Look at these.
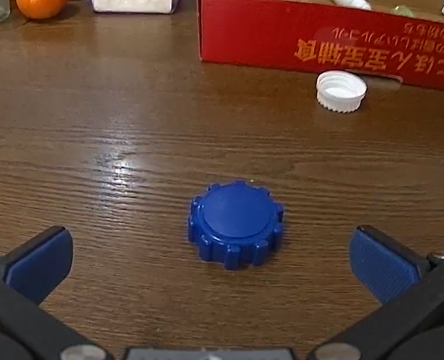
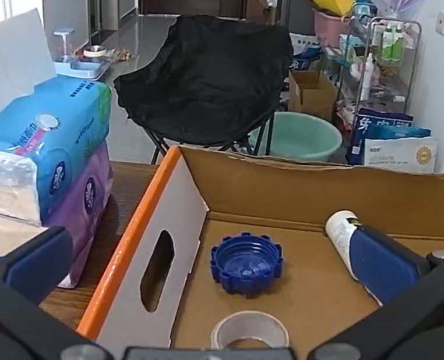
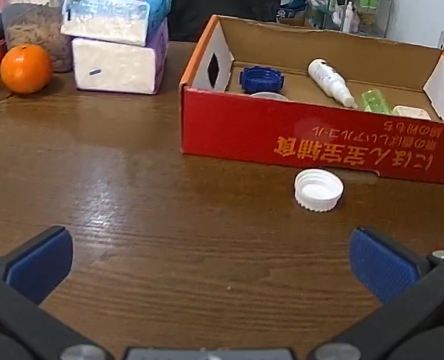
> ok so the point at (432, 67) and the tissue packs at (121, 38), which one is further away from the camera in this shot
The point at (432, 67).
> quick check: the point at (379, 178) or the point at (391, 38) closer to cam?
The point at (379, 178).
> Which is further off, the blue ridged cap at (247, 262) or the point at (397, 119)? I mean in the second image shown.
The point at (397, 119).
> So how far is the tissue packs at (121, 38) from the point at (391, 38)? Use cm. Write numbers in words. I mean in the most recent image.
One hundred eighty-four centimetres.
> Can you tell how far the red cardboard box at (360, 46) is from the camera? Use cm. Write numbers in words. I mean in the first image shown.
Thirty-six centimetres.
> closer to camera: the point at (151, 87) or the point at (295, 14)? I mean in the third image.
The point at (151, 87).
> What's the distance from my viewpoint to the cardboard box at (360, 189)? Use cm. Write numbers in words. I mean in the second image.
Thirty-five centimetres.
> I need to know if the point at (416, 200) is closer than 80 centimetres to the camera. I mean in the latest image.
Yes.
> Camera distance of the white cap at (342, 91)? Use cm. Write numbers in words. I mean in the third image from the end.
Thirty-four centimetres.
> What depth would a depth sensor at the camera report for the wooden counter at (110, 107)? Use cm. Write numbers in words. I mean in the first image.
Thirty-three centimetres.
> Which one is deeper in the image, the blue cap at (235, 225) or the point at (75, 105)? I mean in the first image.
The point at (75, 105).
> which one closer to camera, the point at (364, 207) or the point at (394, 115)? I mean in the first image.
The point at (364, 207).
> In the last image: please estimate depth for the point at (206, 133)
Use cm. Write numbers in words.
Thirty-nine centimetres.
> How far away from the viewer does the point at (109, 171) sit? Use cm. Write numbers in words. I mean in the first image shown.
Twenty-eight centimetres.
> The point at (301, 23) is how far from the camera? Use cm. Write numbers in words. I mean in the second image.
Two hundred sixty-eight centimetres.
